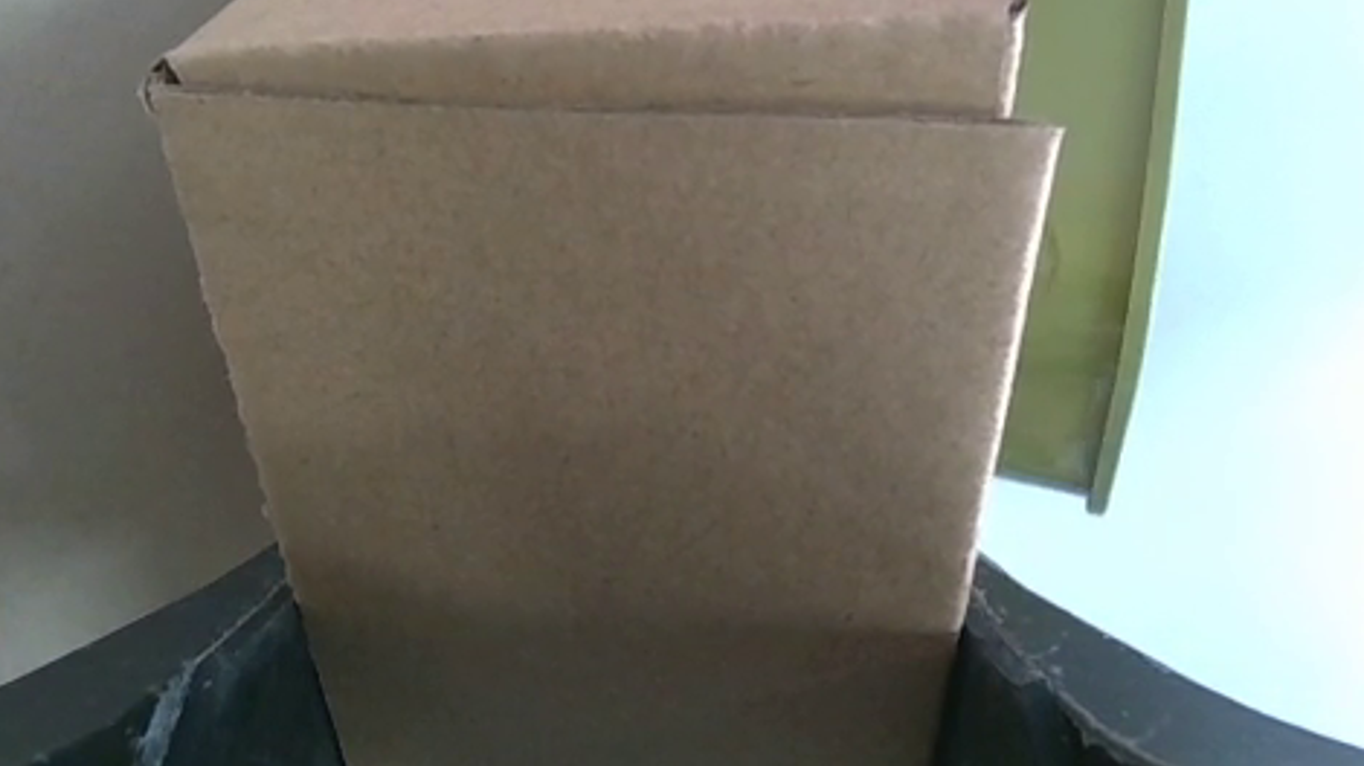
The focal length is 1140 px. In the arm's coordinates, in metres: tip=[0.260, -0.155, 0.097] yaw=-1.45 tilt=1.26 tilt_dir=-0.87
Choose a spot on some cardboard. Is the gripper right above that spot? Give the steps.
Cardboard: pixel (610, 184)
Spot straight below the gripper: (107, 413)
Gap right in the image ≈ -0.056 m (measured in the arm's xy plane; from this camera angle, the point appears right of the landing spot)
Gap up in the image ≈ 0.054 m
Image right, in the arm's axes = (cos(yaw), sin(yaw)) = (cos(-1.45), sin(-1.45)) = (0.121, -0.993)
Image up, in the arm's axes = (-sin(yaw), cos(yaw)) = (0.993, 0.121)
Move = gap right × image right + gap up × image up = -0.056 × (0.121, -0.993) + 0.054 × (0.993, 0.121) = (0.047, 0.062) m
Goal = tip + move = (0.260, -0.155) + (0.047, 0.062) = (0.307, -0.093) m
Distance to move = √(0.047² + 0.062²) = 0.078 m
Lined up (within 0.02 m)? 0.078 ≥ 0.02, so no
